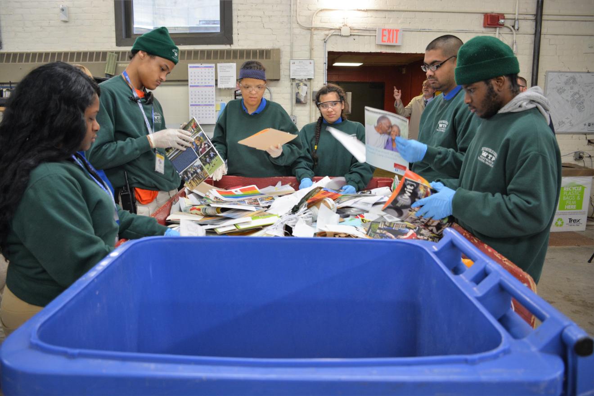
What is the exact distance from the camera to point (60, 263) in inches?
43.8

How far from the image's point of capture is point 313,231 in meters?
1.83

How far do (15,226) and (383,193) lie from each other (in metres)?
1.84

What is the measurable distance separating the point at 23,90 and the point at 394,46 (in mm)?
4896

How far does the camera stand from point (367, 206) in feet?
7.22

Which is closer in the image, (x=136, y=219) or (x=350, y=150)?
(x=136, y=219)

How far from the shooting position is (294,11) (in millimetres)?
5246

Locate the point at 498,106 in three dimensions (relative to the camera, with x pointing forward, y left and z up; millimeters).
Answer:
(1586, -744, 338)

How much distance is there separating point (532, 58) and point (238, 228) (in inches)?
209

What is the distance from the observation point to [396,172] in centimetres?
196

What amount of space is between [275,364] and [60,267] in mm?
859

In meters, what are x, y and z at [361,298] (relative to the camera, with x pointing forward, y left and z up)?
(0.97, -0.15, -0.23)

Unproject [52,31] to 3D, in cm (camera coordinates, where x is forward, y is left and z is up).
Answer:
(522, 296, 202)

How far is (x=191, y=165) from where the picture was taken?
229cm

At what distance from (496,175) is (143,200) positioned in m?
1.77

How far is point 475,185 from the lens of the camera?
5.25 ft

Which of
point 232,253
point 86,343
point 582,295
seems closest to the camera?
point 86,343

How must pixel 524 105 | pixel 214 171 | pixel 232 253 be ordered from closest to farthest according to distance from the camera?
pixel 232 253 → pixel 524 105 → pixel 214 171

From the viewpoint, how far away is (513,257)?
4.92ft

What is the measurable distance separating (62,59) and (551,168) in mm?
5546

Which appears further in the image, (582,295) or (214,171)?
(582,295)

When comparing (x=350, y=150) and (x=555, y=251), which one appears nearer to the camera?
(x=350, y=150)

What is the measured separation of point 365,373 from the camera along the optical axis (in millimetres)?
482
